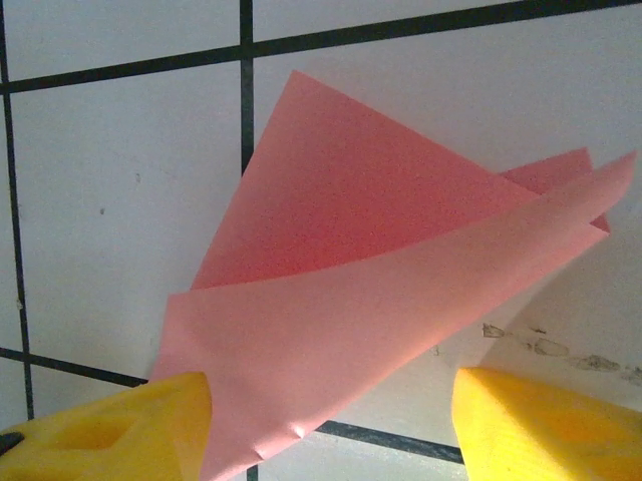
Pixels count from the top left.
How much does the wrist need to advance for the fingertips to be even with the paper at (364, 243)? 1.9 cm
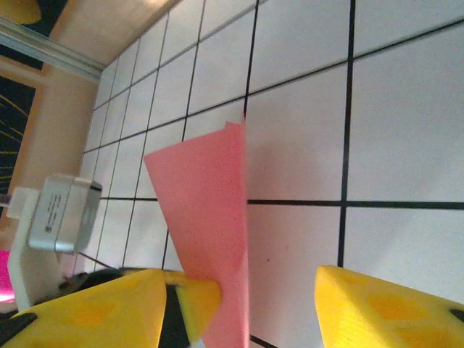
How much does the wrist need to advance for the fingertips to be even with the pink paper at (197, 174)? 9.9 cm
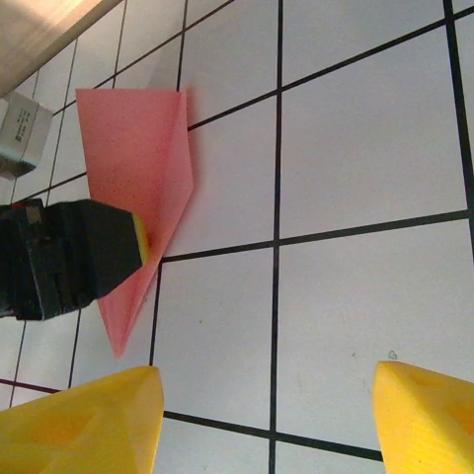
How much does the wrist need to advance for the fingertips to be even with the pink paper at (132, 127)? 23.4 cm
